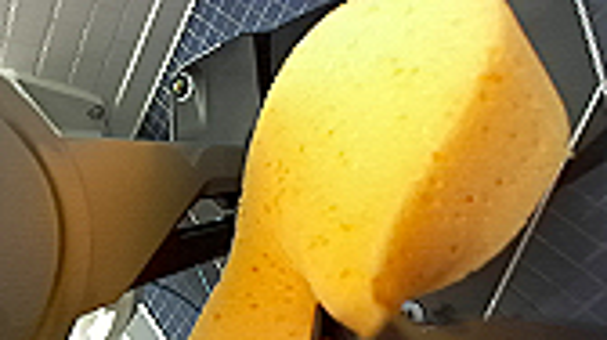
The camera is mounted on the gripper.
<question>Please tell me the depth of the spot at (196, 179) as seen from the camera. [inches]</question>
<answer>That's 7.3in.</answer>
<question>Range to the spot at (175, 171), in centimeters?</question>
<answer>Depth: 17.3cm.</answer>
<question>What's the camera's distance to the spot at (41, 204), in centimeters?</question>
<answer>It's 10.0cm away.</answer>
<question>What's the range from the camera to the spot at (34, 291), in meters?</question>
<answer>I'd say 0.098m.</answer>
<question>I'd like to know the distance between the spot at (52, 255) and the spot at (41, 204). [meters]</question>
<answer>My estimate is 0.017m.</answer>
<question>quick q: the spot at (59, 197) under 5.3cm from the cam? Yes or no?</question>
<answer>no</answer>
